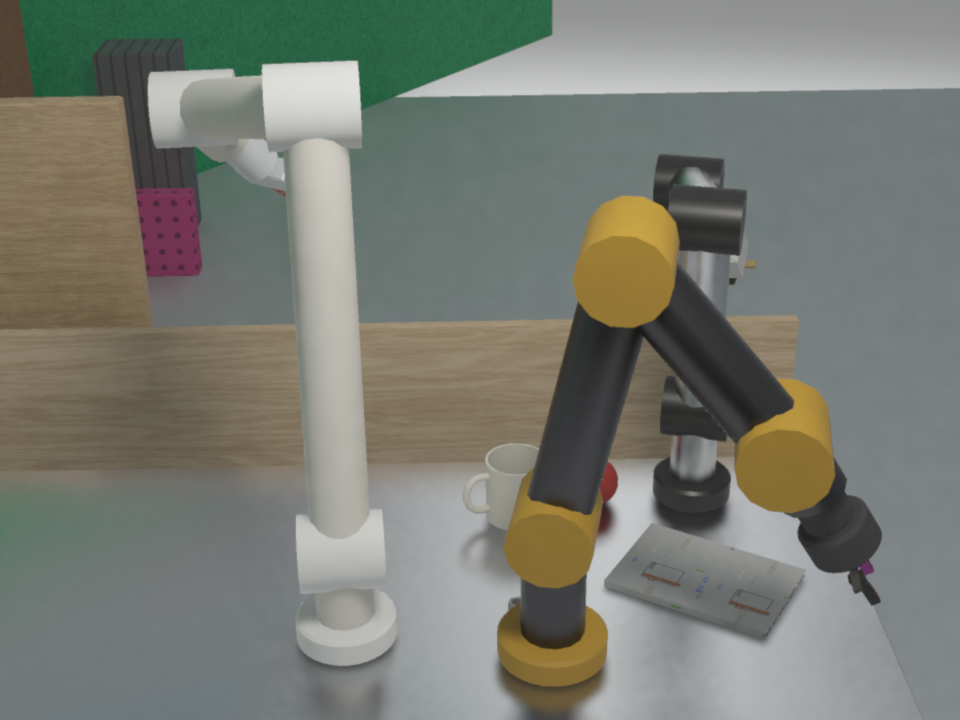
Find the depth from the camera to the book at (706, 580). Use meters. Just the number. 1.77
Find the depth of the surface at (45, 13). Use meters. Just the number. 4.50
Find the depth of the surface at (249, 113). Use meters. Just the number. 1.54
